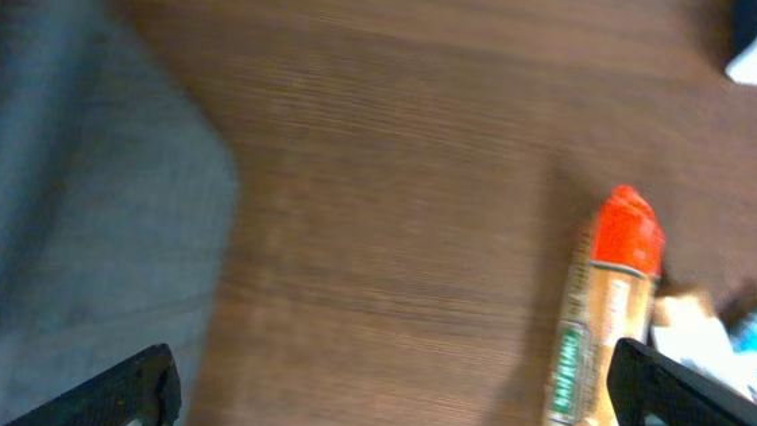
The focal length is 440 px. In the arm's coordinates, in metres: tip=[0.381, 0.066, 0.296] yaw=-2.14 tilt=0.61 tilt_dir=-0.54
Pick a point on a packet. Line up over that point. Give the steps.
Packet: at (621, 241)
Going straight down, the gripper lands at: (402, 299)
Offset right in the image ≈ 0.173 m
Offset up in the image ≈ 0.049 m
Image right, in the arm's axes = (cos(yaw), sin(yaw)) = (cos(-2.14), sin(-2.14)) = (-0.539, -0.842)
Image up, in the arm's axes = (-sin(yaw), cos(yaw)) = (0.842, -0.539)
Move = offset right · image right + offset up · image up = 0.173 · (-0.539, -0.842) + 0.049 · (0.842, -0.539) = (-0.052, -0.172) m
Goal = tip + move = (0.381, 0.066) + (-0.052, -0.172) = (0.329, -0.106) m
Length of the move = √((-0.052)² + (-0.172)²) = 0.180 m
Lined up to begin with (within 0.02 m)? 0.180 ≥ 0.02, so no
